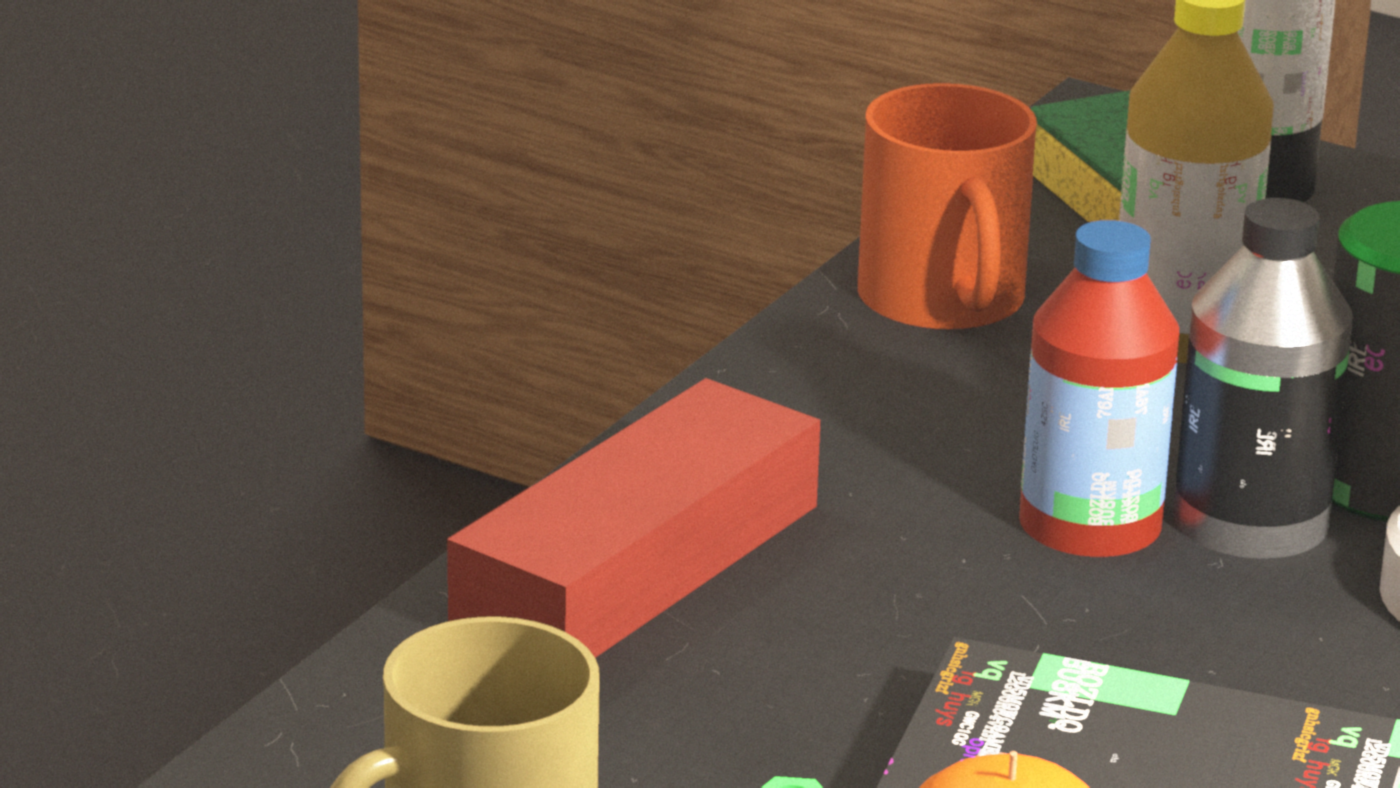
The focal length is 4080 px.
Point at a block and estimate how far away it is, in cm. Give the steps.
Position in the image: (640, 517)
Endpoints: (590, 450), (681, 597)
Apparent size = sqrt((681 - 590)^2 + (597 - 450)^2) = 173 px
Real size: about 7.3 cm
Distance from the camera = focal length * real size / apparent size = 4080 * 7.3 / 173 = 172.2 cm
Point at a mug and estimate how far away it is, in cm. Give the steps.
Position in the image: (946, 205)
Endpoints: (939, 327), (953, 84)
Apparent size = sqrt((953 - 939)^2 + (327 - 84)^2) = 243 px
Real size: about 11.6 cm
Distance from the camera = focal length * real size / apparent size = 4080 * 11.6 / 243 = 194.8 cm
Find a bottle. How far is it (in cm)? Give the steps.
Position in the image: (1196, 152)
Endpoints: (1123, 173), (1265, 186)
Apparent size = sqrt((1265 - 1123)^2 + (186 - 173)^2) = 143 px
Real size: about 6.3 cm
Distance from the camera = focal length * real size / apparent size = 4080 * 6.3 / 143 = 179.7 cm
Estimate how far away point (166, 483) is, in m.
3.311
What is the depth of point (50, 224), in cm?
372.7
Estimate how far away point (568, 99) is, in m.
3.134
